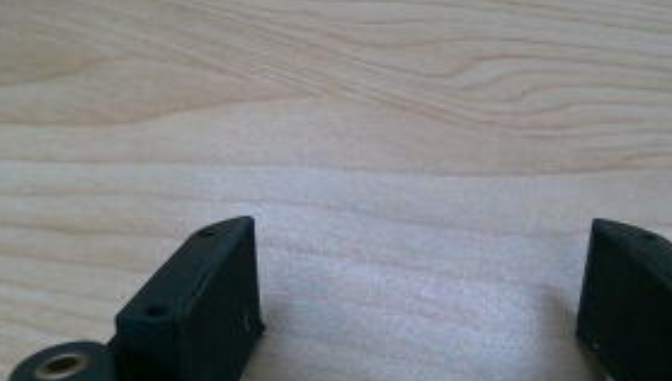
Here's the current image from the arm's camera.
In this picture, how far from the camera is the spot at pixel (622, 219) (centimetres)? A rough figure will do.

Estimated at 11 centimetres.

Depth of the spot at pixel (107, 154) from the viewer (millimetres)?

Around 132 millimetres.

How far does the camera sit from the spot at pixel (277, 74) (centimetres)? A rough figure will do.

I'd say 14 centimetres.

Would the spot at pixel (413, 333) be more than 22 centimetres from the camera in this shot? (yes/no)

No.

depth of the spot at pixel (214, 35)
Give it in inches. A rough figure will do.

Approximately 6 inches.

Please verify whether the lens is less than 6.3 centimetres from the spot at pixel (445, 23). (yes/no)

No.

